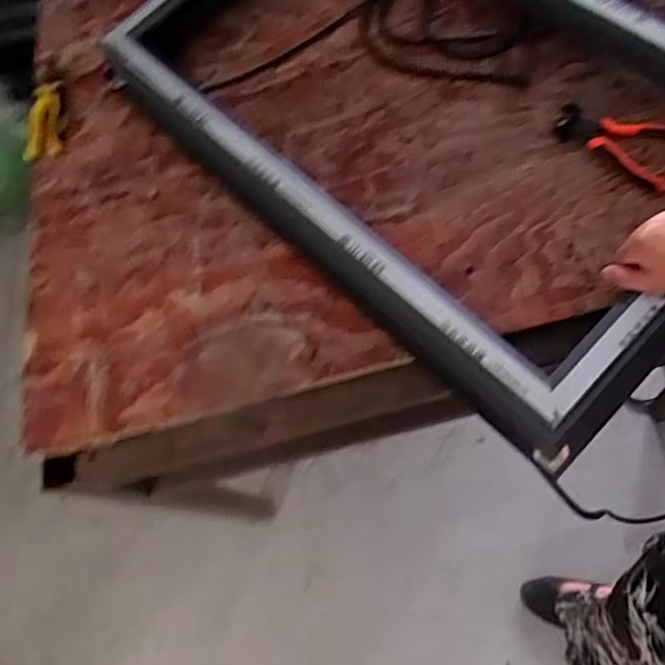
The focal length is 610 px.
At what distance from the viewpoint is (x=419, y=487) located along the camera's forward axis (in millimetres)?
1416

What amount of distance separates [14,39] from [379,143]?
1.787 metres

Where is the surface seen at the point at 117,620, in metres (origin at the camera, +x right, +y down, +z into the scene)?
(-0.458, 0.622, 1.413)

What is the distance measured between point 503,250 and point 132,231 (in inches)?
20.94

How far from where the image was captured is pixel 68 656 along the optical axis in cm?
141.0

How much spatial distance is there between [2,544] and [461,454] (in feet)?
3.826

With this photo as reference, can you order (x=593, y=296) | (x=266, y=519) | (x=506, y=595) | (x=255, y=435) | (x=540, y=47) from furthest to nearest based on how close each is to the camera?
1. (x=266, y=519)
2. (x=506, y=595)
3. (x=540, y=47)
4. (x=255, y=435)
5. (x=593, y=296)

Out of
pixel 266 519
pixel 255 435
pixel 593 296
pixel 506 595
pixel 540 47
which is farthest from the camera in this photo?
pixel 266 519

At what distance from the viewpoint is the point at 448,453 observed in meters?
1.431

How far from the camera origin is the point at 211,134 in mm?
821

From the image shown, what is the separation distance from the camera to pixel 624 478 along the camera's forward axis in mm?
1257

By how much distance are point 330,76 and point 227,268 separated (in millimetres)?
347

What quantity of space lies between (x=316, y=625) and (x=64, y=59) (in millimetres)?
1229

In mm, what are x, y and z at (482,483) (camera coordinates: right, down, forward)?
(347, 346, 1391)

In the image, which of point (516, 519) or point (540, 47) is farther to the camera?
point (516, 519)

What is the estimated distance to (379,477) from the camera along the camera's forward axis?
142.7 cm

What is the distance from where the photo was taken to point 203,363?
0.809m

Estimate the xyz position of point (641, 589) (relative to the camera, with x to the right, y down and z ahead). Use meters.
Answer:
(0.263, 0.219, 0.503)

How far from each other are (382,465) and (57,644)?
0.790 meters

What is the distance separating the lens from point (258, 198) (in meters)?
0.814

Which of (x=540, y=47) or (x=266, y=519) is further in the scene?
(x=266, y=519)

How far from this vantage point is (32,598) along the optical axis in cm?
144.8

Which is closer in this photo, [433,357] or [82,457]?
[433,357]
